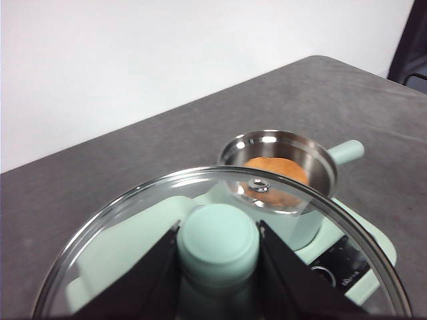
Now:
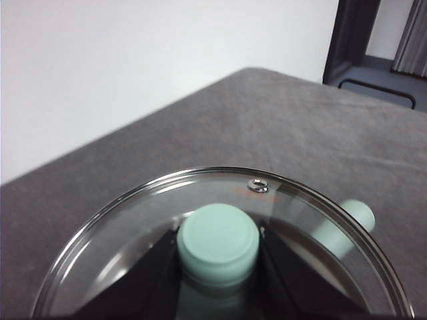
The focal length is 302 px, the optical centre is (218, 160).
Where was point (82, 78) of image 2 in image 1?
[198, 55]
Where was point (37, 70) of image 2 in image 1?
[175, 48]
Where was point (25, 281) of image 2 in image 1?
[166, 166]
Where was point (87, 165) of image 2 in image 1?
[194, 113]
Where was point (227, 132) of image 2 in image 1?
[289, 103]
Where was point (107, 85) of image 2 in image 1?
[211, 61]
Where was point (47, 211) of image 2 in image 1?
[173, 135]
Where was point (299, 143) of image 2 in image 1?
[342, 116]
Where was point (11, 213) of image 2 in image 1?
[153, 133]
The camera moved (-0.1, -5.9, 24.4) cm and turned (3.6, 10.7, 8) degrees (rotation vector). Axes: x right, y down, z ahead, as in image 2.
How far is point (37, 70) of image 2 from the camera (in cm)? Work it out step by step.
In image 1: (175, 48)
Lens distortion: small
Without the rotation = (175, 48) rotated by (-3.6, -10.7, -8) degrees = (102, 75)
Shift in x = 102 − 37 = 65 px
Pixels from centre = 102 − 218 = -116 px
Depth = (focal length × move right − pixels from centre × move ahead) ÷ shift = (302 × (-0.1) − (-116) × 24.4) ÷ 65 = (-30.2 − (-2830.4)) ÷ 65 = 2800.2 ÷ 65 = 43.1 cm
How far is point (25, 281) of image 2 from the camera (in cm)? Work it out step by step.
In image 1: (166, 166)
Lens distortion: small
Without the rotation = (166, 166) rotated by (-3.6, -10.7, -8) degrees = (108, 198)
Shift in x = 108 − 25 = 83 px
Pixels from centre = 108 − 218 = -110 px
Depth = (focal length × move right − pixels from centre × move ahead) ÷ shift = (302 × (-0.1) − (-110) × 24.4) ÷ 83 = (-30.2 − (-2684)) ÷ 83 = 2653.8 ÷ 83 = 32.0 cm
